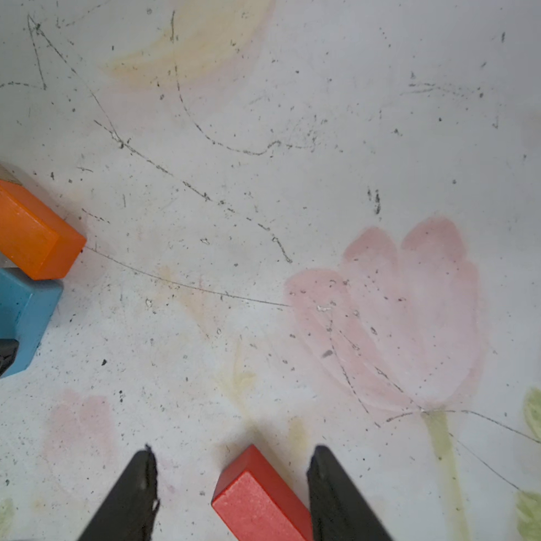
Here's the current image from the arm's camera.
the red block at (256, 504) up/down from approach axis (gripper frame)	down: 4 inches
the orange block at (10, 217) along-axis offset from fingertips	6 inches
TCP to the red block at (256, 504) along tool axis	2 inches
